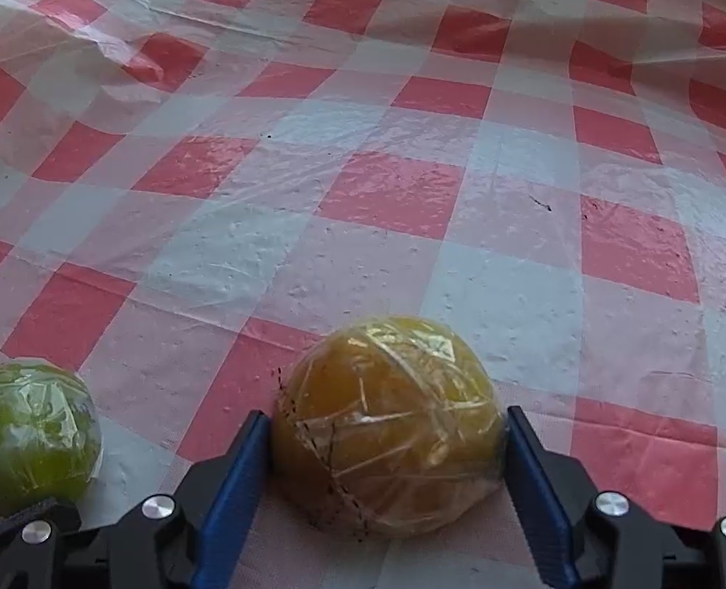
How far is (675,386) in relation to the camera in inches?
4.93

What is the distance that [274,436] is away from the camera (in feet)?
0.353

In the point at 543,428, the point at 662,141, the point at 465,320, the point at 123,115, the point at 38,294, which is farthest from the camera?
the point at 123,115

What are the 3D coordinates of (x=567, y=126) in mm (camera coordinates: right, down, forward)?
(122, -103, 238)

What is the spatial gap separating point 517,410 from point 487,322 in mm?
46

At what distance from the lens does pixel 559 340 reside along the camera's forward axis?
0.142 metres

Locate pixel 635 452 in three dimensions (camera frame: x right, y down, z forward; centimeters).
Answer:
(8.3, 4.8, 11.3)

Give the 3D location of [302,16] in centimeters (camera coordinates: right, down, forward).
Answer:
(-5.4, -23.9, 33.0)

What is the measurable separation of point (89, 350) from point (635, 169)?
279mm

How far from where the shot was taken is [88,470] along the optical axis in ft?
0.355

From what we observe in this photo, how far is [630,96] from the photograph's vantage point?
279 mm

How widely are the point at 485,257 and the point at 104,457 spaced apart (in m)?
0.156

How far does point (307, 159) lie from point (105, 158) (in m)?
0.143

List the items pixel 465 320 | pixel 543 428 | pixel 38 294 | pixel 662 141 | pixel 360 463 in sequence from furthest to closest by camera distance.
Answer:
1. pixel 662 141
2. pixel 38 294
3. pixel 465 320
4. pixel 543 428
5. pixel 360 463

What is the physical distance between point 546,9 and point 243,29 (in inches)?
10.12

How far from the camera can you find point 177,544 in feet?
0.225

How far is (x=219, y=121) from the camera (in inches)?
10.13

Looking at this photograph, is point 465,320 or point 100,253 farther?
point 100,253

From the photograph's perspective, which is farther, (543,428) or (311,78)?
(311,78)

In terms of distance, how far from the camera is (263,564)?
0.102 meters

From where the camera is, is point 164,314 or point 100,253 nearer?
point 164,314

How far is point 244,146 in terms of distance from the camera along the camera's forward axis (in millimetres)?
234

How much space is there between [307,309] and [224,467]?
0.075m
